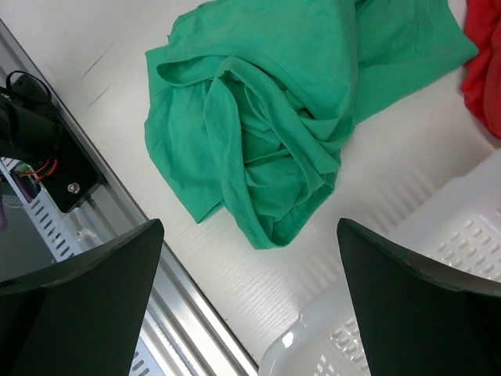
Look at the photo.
> How close are the fingertips to the white basket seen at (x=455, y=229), distance-wise?
1. 23.1 cm
2. 54.2 cm
3. 35.4 cm
1
